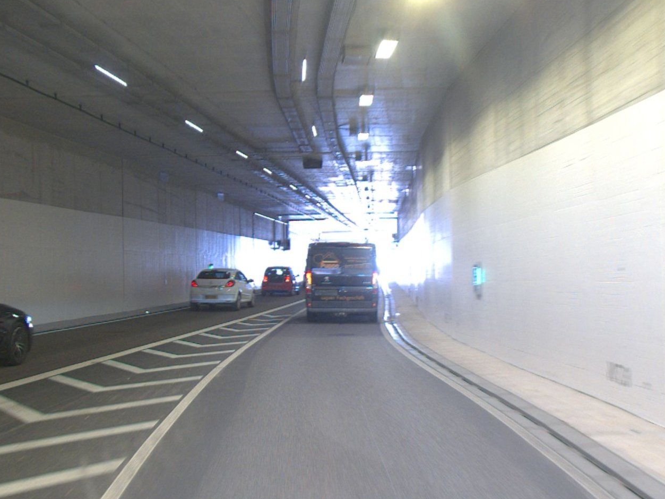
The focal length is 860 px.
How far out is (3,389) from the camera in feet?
36.6

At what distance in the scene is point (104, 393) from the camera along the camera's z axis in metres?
10.7

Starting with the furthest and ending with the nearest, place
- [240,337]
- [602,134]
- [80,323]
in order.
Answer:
[80,323] → [240,337] → [602,134]

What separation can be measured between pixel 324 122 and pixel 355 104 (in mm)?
1930

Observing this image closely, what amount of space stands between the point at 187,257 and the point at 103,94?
1877 centimetres

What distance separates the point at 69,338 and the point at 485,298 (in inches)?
370

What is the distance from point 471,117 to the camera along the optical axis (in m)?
16.0

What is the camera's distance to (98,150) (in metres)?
27.0

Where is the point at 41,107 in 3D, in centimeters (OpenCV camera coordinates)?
(-653, -304, 1977)

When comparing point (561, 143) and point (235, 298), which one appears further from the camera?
point (235, 298)

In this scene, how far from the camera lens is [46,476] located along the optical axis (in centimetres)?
635

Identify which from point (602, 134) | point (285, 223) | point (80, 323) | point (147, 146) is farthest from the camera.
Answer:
point (285, 223)

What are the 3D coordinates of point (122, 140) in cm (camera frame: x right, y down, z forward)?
(-603, -297, 2515)

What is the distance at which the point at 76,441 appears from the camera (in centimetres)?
760

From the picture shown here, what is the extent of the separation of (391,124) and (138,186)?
1158cm

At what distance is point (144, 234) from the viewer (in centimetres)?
3119

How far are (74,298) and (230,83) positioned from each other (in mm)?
10108

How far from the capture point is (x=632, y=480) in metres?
6.19

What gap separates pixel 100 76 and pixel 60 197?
325 inches

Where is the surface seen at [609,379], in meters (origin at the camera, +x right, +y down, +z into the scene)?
(3.08, 1.38, 9.37)

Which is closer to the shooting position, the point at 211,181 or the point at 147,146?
the point at 147,146

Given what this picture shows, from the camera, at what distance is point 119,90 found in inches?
695

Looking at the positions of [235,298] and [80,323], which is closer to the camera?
[80,323]
